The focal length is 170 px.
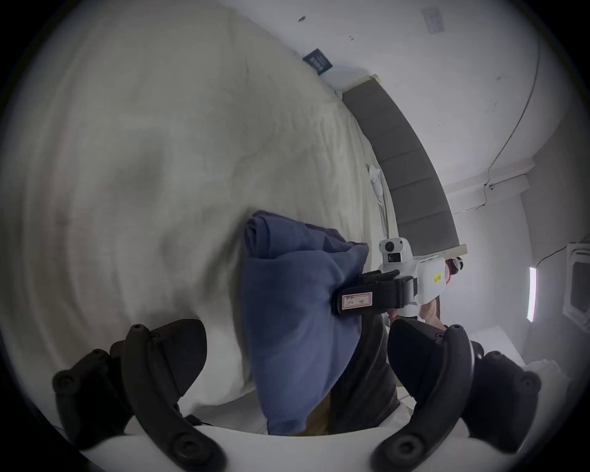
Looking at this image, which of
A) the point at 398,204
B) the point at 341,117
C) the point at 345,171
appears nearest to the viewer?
the point at 345,171

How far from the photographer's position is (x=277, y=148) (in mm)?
165

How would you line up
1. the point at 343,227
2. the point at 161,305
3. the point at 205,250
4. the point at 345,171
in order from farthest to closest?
the point at 345,171 → the point at 343,227 → the point at 205,250 → the point at 161,305

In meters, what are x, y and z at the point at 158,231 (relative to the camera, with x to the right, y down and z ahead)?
(-0.069, -0.003, 0.071)

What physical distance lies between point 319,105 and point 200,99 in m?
0.30

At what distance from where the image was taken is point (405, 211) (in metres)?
0.69

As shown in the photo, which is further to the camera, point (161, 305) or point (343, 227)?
point (343, 227)

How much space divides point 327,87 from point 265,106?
467 mm

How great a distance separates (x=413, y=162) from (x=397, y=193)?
0.17m

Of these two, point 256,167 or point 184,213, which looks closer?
point 184,213

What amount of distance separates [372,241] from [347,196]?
0.14 m

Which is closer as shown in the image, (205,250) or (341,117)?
(205,250)

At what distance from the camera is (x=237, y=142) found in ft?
0.41

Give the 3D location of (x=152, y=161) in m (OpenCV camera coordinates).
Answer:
(-0.080, -0.042, 0.071)

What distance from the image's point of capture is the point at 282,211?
15.3 centimetres

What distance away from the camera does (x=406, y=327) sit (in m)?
0.07

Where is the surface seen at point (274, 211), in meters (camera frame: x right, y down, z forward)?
(-0.017, -0.021, 0.145)

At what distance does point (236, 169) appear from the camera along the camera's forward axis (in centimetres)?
11.9

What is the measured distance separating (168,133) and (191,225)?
63 millimetres

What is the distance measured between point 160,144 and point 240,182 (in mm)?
63

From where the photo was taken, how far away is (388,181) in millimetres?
725

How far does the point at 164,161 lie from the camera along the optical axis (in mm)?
77

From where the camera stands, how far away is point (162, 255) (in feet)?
0.23
